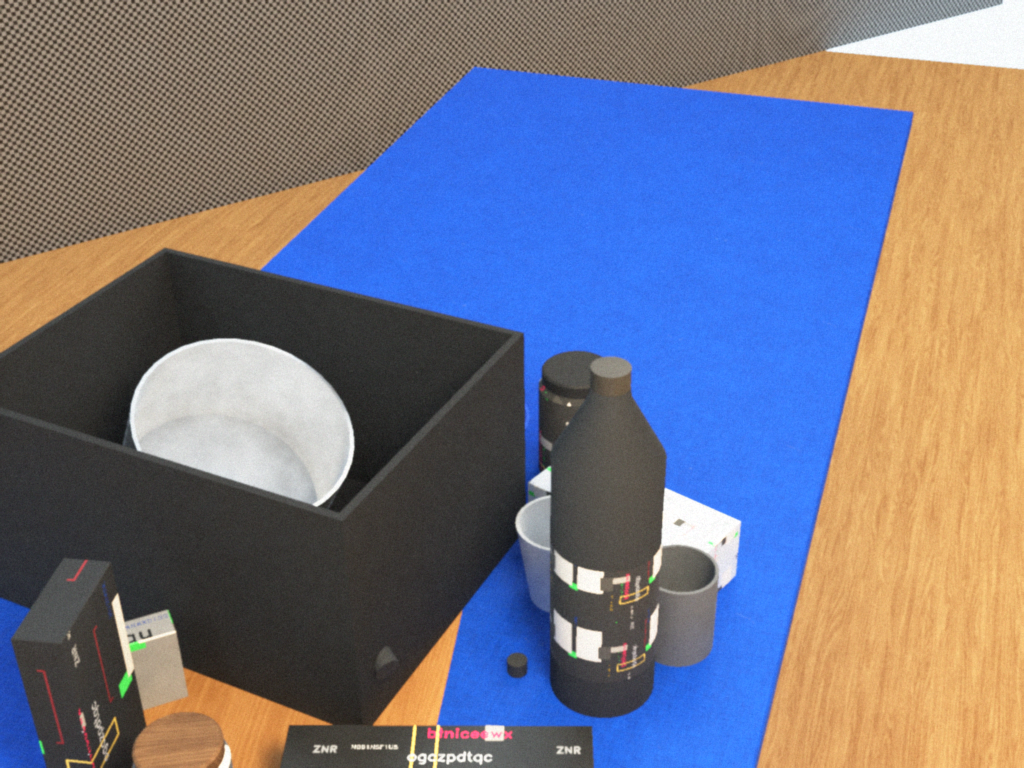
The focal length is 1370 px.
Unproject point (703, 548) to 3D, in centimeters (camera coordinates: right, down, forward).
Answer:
(16.9, 14.5, 120.5)

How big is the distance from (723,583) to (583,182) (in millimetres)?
917

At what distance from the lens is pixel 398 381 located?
51.37 inches

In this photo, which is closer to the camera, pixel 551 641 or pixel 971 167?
pixel 551 641

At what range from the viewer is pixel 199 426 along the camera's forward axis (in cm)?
134.1

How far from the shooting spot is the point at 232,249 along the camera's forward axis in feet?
13.021

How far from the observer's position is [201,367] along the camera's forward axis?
50.80 inches

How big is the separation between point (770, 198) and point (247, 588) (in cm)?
114.9

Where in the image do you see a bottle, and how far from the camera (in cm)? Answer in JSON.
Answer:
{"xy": [605, 549], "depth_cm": 102.9}

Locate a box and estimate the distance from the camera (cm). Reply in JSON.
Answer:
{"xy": [80, 670], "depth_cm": 97.7}

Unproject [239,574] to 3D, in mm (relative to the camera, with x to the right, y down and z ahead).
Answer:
(-214, 150, 1077)

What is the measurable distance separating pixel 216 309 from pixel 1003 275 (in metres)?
2.923

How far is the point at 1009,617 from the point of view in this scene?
2.604 meters

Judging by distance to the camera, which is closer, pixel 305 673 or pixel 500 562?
pixel 305 673

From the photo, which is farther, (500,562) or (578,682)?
(500,562)

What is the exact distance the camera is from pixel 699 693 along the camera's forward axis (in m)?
1.145

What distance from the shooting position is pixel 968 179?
14.166ft

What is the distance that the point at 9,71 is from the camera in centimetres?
368.6

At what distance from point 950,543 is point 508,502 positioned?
5.826 feet
